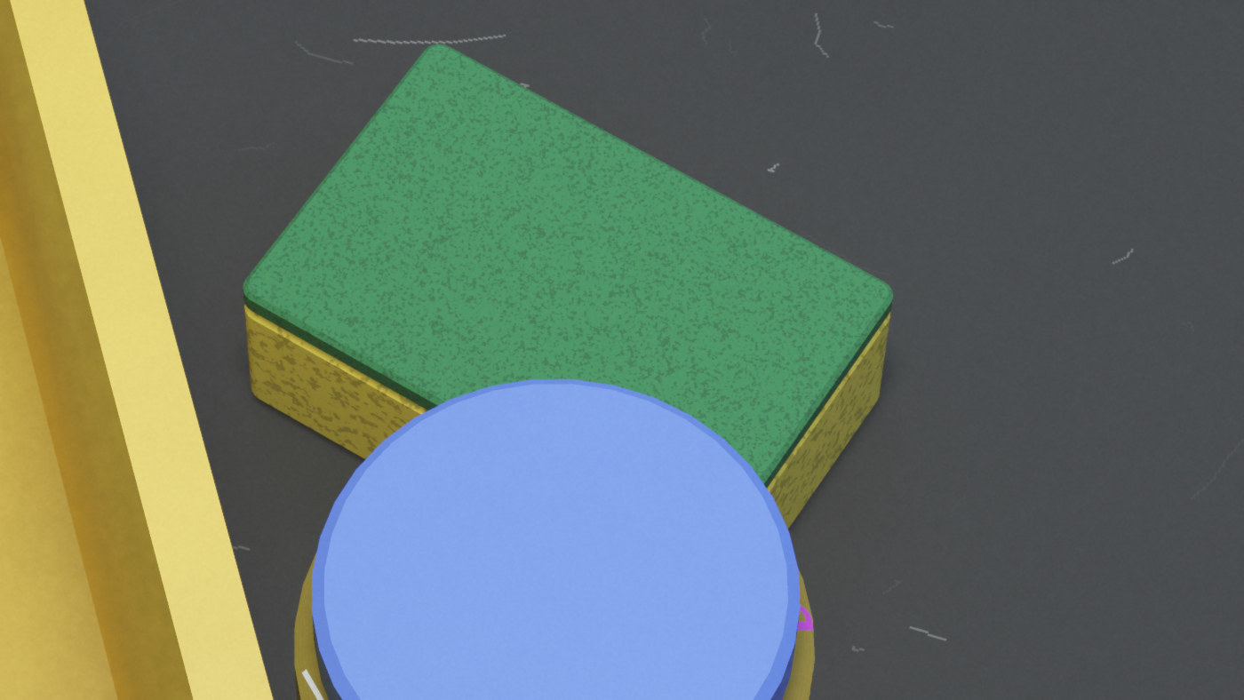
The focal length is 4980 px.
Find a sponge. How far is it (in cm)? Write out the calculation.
Position in the image: (554, 283)
Edge pixels: (309, 199), (823, 477)
Size in the image = √((823 - 309)² + (477 - 199)²) = 584 px
Physical size ≈ 11.3 cm
Depth = focal length · physical size / size in the image = 4980 · 11.3 / 584 = 96.4 cm
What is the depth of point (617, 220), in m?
0.952
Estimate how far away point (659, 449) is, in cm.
80.5
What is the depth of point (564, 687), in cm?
78.3
